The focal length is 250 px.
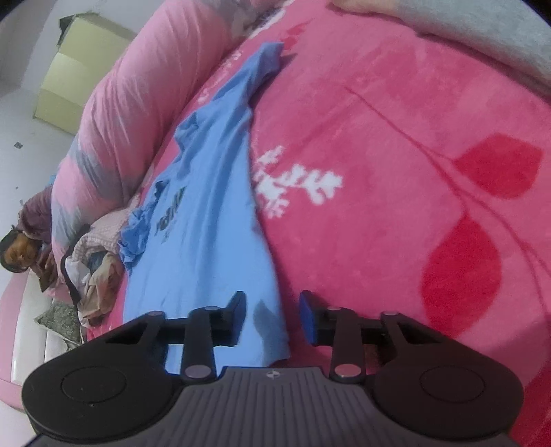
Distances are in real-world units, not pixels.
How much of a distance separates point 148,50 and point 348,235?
70.9cm

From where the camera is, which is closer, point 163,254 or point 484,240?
point 484,240

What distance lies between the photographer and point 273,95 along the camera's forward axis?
320 millimetres

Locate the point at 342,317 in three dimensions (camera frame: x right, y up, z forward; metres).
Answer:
(0.027, -0.031, 0.097)

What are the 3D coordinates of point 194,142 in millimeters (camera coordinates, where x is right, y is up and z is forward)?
(-140, 168, 418)

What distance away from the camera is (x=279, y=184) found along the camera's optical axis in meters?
0.23

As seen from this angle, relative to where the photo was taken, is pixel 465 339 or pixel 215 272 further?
pixel 215 272

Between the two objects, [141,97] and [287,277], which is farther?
[141,97]

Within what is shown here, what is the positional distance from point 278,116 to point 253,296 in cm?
21.2

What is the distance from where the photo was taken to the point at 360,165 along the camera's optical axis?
17.2 centimetres

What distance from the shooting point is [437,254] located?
11.4 cm

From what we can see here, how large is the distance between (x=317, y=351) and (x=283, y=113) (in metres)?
0.26

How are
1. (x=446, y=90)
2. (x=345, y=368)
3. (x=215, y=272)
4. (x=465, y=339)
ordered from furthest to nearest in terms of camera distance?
(x=215, y=272)
(x=446, y=90)
(x=465, y=339)
(x=345, y=368)

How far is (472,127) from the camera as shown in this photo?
0.11 metres

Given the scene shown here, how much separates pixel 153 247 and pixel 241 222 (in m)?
0.30

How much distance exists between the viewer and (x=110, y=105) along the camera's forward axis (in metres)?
0.55

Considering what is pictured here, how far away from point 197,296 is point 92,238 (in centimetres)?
55.0

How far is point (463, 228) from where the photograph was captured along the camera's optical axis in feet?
0.35

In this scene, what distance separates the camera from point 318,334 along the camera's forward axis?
0.315ft

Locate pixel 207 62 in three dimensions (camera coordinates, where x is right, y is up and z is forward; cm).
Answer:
(-18.8, 49.7, 59.1)

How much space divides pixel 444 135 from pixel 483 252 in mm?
79

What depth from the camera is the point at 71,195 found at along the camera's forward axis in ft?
2.16

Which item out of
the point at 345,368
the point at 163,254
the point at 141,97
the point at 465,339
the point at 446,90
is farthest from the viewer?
the point at 141,97
